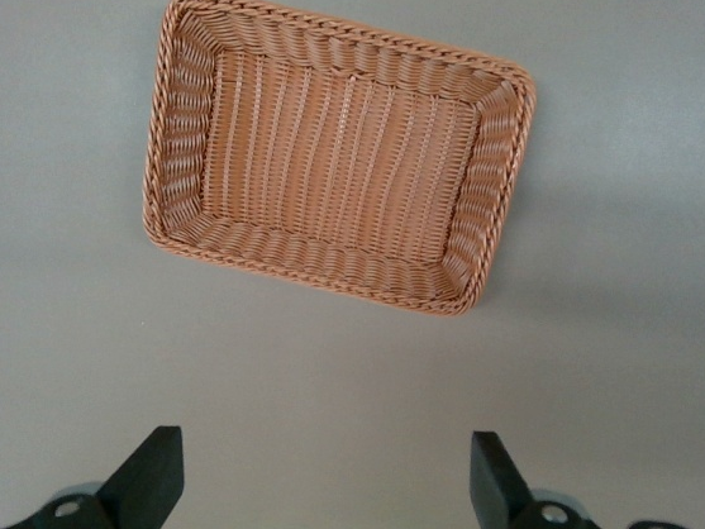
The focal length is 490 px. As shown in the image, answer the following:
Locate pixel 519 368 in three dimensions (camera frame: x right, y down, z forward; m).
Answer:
(0.194, 0.121, 0.564)

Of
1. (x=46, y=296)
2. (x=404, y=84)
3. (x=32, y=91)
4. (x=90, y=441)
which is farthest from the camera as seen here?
(x=90, y=441)

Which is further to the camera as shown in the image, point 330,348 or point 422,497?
point 422,497

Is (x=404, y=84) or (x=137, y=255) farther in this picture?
(x=137, y=255)

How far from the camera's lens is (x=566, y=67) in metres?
0.49

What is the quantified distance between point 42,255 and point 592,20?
640mm

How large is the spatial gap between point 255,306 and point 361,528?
32.3 cm

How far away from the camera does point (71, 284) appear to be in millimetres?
570

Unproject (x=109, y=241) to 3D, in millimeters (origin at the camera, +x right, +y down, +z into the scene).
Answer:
(-275, -26, 556)

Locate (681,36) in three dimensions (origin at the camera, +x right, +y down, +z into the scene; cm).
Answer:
(32.2, -22.4, 47.6)

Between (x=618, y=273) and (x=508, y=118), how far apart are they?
222 millimetres

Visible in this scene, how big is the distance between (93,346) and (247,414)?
0.663ft

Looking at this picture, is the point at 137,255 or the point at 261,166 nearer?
the point at 261,166

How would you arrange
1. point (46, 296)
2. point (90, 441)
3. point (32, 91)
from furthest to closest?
point (90, 441) → point (46, 296) → point (32, 91)

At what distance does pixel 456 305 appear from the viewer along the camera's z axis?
488mm

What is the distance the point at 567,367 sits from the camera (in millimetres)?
561

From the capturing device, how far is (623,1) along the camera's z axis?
1.549 feet

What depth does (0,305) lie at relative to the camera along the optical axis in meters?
0.58

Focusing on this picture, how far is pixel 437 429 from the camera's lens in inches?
23.14

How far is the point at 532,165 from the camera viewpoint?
0.51 meters

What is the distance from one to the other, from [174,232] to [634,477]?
610 mm

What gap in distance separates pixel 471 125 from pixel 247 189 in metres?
0.24

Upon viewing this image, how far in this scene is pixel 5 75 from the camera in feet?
1.71
